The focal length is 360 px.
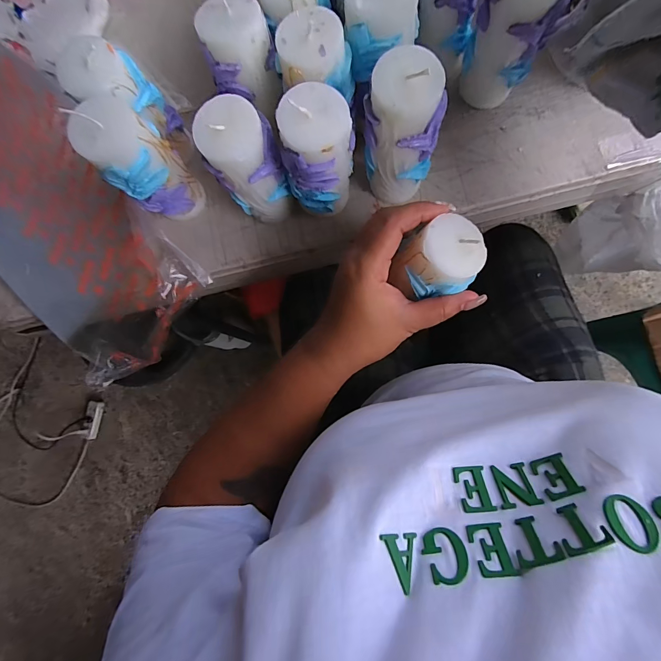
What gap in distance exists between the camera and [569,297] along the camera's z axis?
1.474ft

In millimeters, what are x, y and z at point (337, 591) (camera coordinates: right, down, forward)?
(3, 104, 141)

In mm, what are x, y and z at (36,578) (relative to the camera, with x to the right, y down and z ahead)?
(-898, 765, 1153)

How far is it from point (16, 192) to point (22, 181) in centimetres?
1.3

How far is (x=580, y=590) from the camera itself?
0.128 meters

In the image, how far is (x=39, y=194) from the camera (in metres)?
0.389

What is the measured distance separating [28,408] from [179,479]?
124.1 centimetres

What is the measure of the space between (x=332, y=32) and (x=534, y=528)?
12.31 inches

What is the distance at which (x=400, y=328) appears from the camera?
9.95 inches

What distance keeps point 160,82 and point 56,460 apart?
1229mm

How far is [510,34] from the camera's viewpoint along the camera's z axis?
252mm

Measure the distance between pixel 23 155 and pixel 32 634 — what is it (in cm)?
152.5

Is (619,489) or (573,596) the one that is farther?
(619,489)

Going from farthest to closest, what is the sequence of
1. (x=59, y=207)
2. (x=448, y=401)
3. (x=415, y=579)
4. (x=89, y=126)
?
(x=59, y=207)
(x=89, y=126)
(x=448, y=401)
(x=415, y=579)

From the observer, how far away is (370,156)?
0.283m

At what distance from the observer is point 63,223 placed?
376 mm

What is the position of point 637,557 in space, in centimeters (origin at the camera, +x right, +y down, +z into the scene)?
(12.2, 9.0, 13.3)

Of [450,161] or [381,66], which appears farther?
[450,161]

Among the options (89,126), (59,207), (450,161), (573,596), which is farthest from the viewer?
(59,207)

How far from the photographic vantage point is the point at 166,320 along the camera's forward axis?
0.338 m

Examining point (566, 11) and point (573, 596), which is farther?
point (566, 11)

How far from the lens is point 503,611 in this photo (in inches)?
5.20

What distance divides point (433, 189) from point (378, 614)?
0.314 metres
